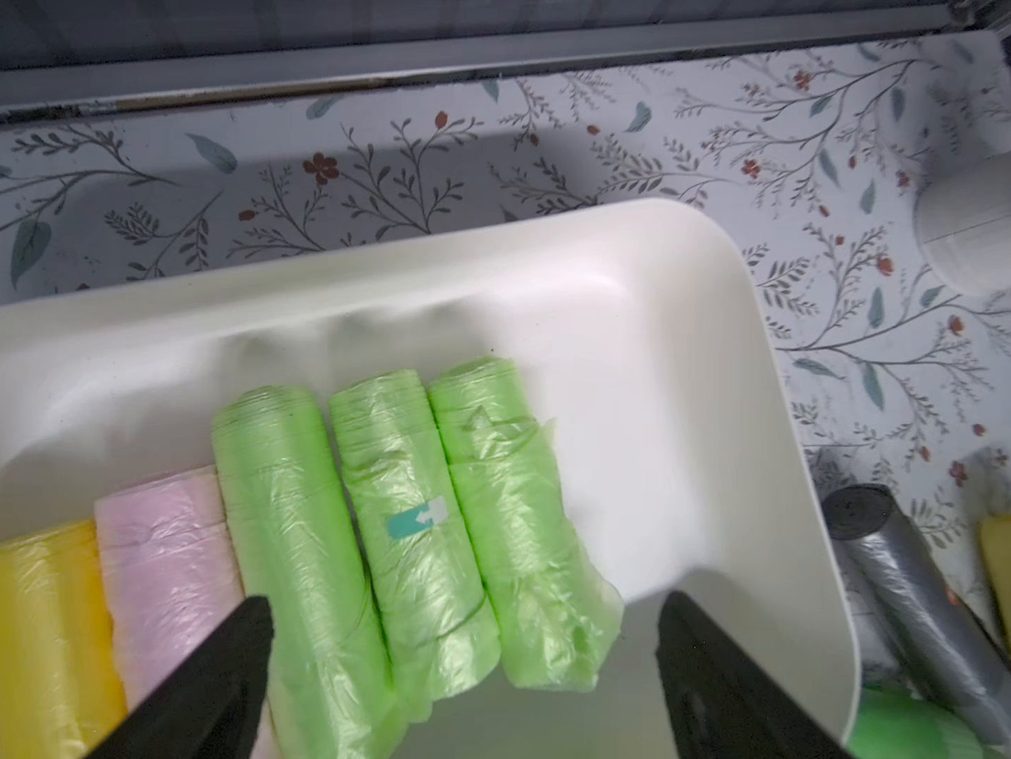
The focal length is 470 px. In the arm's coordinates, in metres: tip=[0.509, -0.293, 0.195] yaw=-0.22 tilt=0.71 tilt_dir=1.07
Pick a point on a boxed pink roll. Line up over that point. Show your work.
Boxed pink roll: pixel (168, 557)
Spot straight below the gripper: (400, 533)
Error right in the picture ~ -0.091 m
Error up in the picture ~ -0.006 m
Picture right, in the arm's axes = (cos(yaw), sin(yaw)) = (cos(-0.22), sin(-0.22)) = (0.976, -0.218)
Picture up, in the arm's axes = (-sin(yaw), cos(yaw)) = (0.218, 0.976)
Move = error right * picture right + error up * picture up = -0.091 * (0.976, -0.218) + (-0.006) * (0.218, 0.976) = (-0.090, 0.014) m
New position = tip + move = (0.509, -0.293) + (-0.090, 0.014) = (0.419, -0.279) m
Length of the move = sqrt((-0.090)**2 + 0.014**2) = 0.091 m
Lined up already (within 0.02 m)? 0.091 >= 0.02, so no
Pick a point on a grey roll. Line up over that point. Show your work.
Grey roll: pixel (912, 587)
Spot straight below the gripper: (400, 533)
Error right in the picture ~ 0.298 m
Error up in the picture ~ -0.041 m
Picture right, in the arm's axes = (cos(yaw), sin(yaw)) = (cos(-0.22), sin(-0.22)) = (0.976, -0.218)
Picture up, in the arm's axes = (-sin(yaw), cos(yaw)) = (0.218, 0.976)
Move = error right * picture right + error up * picture up = 0.298 * (0.976, -0.218) + (-0.041) * (0.218, 0.976) = (0.282, -0.105) m
New position = tip + move = (0.509, -0.293) + (0.282, -0.105) = (0.791, -0.398) m
Length of the move = sqrt(0.282**2 + (-0.105)**2) = 0.301 m
Lined up already (within 0.02 m)? 0.301 >= 0.02, so no
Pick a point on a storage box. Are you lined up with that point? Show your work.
Storage box: pixel (117, 367)
Spot straight below the gripper: (400, 533)
Error right in the picture ~ -0.132 m
Error up in the picture ~ 0.070 m
Picture right, in the arm's axes = (cos(yaw), sin(yaw)) = (cos(-0.22), sin(-0.22)) = (0.976, -0.218)
Picture up, in the arm's axes = (-sin(yaw), cos(yaw)) = (0.218, 0.976)
Move = error right * picture right + error up * picture up = -0.132 * (0.976, -0.218) + 0.070 * (0.218, 0.976) = (-0.114, 0.097) m
New position = tip + move = (0.509, -0.293) + (-0.114, 0.097) = (0.395, -0.196) m
Length of the move = sqrt((-0.114)**2 + 0.097**2) = 0.150 m
Lined up (within 0.02 m)? 0.150 >= 0.02, so no
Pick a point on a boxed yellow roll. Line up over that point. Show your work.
Boxed yellow roll: pixel (36, 623)
Spot straight below the gripper: (400, 533)
Error right in the picture ~ -0.135 m
Error up in the picture ~ -0.026 m
Picture right, in the arm's axes = (cos(yaw), sin(yaw)) = (cos(-0.22), sin(-0.22)) = (0.976, -0.218)
Picture up, in the arm's axes = (-sin(yaw), cos(yaw)) = (0.218, 0.976)
Move = error right * picture right + error up * picture up = -0.135 * (0.976, -0.218) + (-0.026) * (0.218, 0.976) = (-0.137, 0.004) m
New position = tip + move = (0.509, -0.293) + (-0.137, 0.004) = (0.372, -0.289) m
Length of the move = sqrt((-0.137)**2 + 0.004**2) = 0.137 m
Lined up already (within 0.02 m)? 0.137 >= 0.02, so no
